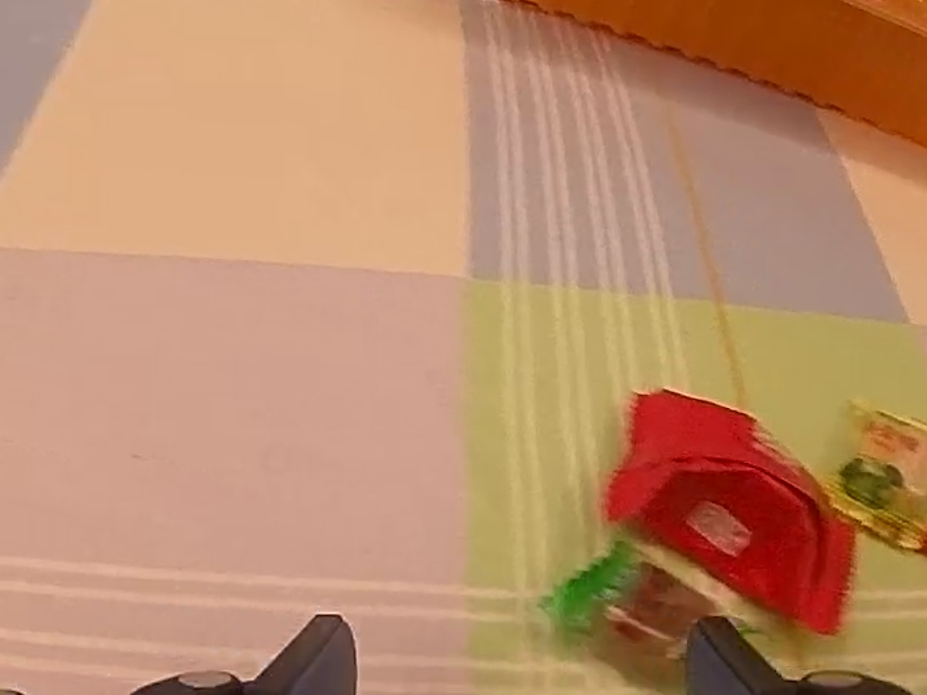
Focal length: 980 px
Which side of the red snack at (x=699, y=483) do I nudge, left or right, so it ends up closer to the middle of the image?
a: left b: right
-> b
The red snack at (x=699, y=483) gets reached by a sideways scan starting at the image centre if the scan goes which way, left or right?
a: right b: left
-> a
